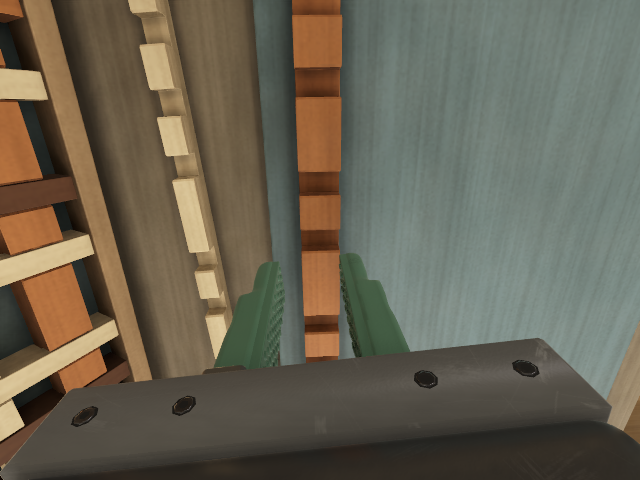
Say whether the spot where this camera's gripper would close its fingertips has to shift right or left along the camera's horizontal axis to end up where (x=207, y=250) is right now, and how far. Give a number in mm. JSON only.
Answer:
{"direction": "left", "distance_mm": 62}

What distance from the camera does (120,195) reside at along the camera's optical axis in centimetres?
19.4

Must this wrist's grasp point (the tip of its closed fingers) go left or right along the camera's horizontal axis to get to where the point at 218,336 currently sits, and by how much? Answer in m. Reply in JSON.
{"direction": "left", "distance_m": 0.063}

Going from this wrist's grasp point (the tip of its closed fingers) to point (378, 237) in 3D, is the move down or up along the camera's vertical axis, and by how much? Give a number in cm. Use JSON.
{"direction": "up", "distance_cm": 1.9}

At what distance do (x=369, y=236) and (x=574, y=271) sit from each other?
141 mm

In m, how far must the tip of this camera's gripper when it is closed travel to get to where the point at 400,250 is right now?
0.069

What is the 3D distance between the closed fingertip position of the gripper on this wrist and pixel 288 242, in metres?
0.042

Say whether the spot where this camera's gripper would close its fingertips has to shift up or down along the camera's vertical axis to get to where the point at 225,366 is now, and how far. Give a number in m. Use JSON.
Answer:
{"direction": "down", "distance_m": 0.019}

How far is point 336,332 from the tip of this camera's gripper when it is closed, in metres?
0.059

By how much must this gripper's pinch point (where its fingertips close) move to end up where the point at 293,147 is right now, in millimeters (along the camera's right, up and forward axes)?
(-10, 69, 15)

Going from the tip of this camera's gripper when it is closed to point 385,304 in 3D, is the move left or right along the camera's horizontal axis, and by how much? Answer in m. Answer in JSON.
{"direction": "right", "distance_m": 0.028}

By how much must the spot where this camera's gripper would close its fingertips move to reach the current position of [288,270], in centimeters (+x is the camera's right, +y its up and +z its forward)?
(-1.6, -0.2, 4.3)

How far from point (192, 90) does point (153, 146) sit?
0.129ft

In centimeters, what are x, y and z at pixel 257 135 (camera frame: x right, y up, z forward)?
(-3.6, 6.0, 18.4)

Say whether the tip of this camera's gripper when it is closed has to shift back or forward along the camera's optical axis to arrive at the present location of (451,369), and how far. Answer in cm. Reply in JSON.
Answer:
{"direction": "back", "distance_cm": 9.5}

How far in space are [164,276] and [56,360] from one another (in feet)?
0.228

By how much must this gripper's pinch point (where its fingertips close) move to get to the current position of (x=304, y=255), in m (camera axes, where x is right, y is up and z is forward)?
(-0.004, 0.009, 0.019)

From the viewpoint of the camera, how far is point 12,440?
161 mm

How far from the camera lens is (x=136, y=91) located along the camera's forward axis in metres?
0.174

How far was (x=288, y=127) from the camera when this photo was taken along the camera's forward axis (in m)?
0.174
